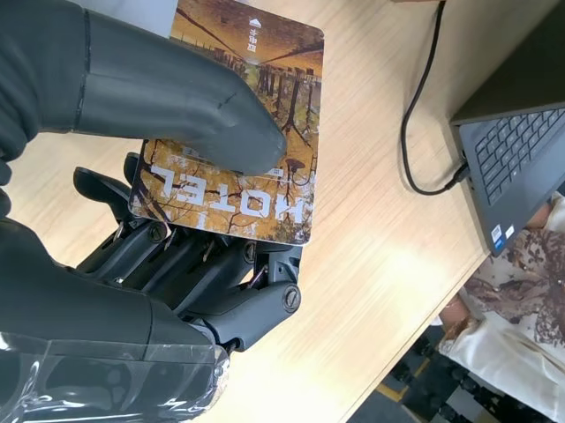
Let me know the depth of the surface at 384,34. About 31.9cm.
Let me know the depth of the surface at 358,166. About 35.3cm.
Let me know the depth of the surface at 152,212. About 11.4cm.
